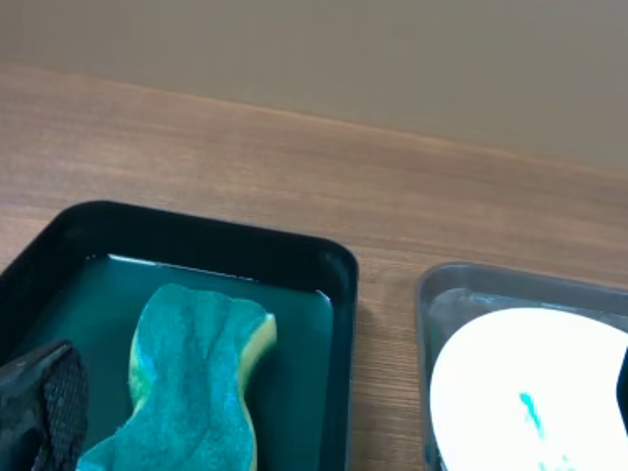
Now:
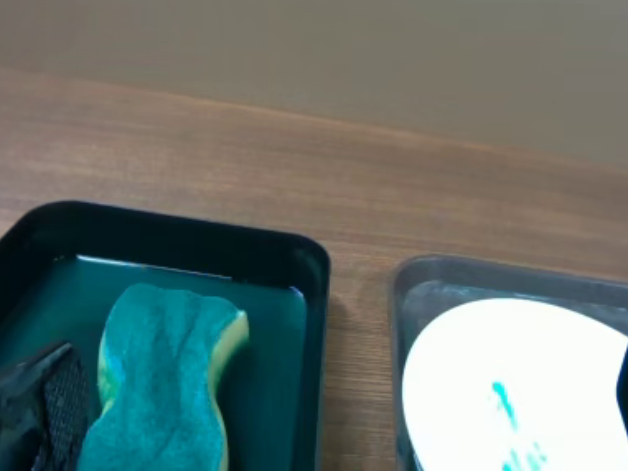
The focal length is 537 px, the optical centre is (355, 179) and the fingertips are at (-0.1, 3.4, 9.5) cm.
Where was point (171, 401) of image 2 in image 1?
[202, 401]
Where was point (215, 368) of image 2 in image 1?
[243, 370]
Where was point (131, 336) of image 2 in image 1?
[162, 336]
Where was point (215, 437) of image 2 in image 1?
[245, 439]
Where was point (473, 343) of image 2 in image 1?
[501, 352]
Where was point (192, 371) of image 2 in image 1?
[222, 372]
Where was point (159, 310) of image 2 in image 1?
[189, 311]
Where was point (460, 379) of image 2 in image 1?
[489, 388]
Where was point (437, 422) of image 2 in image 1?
[465, 431]
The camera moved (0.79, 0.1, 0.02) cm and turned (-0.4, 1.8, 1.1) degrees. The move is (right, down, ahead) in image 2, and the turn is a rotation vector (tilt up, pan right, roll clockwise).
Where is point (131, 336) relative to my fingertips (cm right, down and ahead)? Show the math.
Same point in image 1: (162, 336)
Lens distortion: small, but there's too little parallax to triangulate reliably
Depth by eye ≈ 26.3 cm
Right of the camera ≈ -11.1 cm
Down from the camera ≈ 7.8 cm
From the fingertips = (right, down, depth) - fingertips = (-11.1, 7.8, 26.3) - (-0.1, 3.4, 9.5) = (-11.0, 4.4, 16.8) cm
Would closing now pinch that exact spot? no
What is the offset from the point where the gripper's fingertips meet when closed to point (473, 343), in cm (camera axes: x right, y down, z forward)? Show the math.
Same point in image 1: (501, 352)
Lens distortion: small
Corrected for the turn = (501, 352) rotated by (0.4, -1.8, -1.1) degrees = (486, 344)
Parallax in x = 486 - 473 = 13 px
Pixels from centre = 486 - 355 = 131 px
Depth = (focal length · move right - pixels from centre · move ahead) / parallax = (537 · 0.79 - 131 · 0.02) / 13 = (424.23 - 2.62) / 13 = 421.61 / 13 = 32.4 cm
Right of the camera = (x - centre x) · depth / focal length = (473 - 355) · 32.4 / 537 = 7.1 cm
Down from the camera = (y - centre y) · depth / focal length = (343 - 179) · 32.4 / 537 = 9.9 cm
From the fingertips = (right, down, depth) - fingertips = (7.1, 9.9, 32.4) - (-0.1, 3.4, 9.5) = (7.2, 6.5, 22.9) cm
Would closing now pinch that exact spot? no
